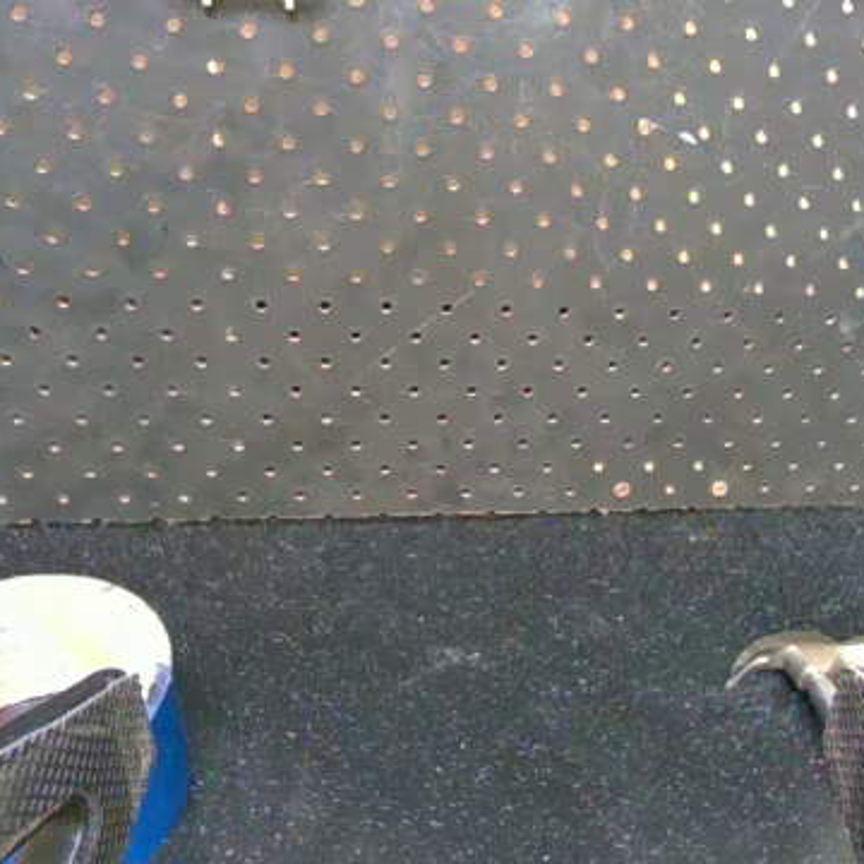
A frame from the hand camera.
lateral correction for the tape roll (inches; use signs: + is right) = -6
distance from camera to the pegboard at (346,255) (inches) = 13
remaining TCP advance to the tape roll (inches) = 5
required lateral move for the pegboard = left
